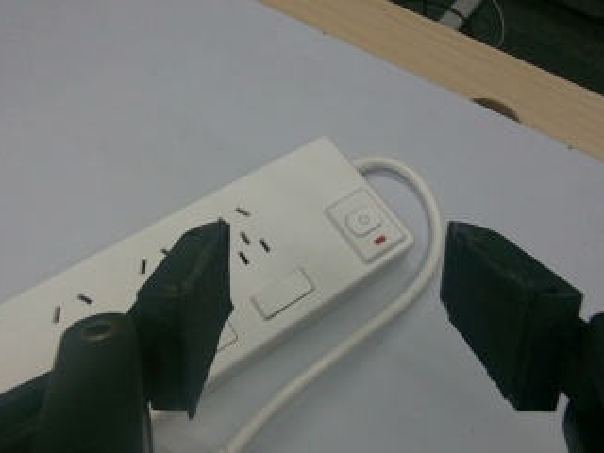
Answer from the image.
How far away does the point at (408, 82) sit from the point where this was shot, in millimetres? About 309 mm from the camera.
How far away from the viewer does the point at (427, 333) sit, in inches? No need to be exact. Around 9 in.
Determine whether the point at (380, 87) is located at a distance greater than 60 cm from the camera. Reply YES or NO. NO
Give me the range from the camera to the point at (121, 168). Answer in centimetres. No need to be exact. 26 cm from the camera.
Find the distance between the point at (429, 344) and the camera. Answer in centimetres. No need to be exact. It's roughly 22 cm from the lens.
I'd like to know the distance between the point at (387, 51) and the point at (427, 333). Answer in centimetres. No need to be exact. Approximately 25 cm.
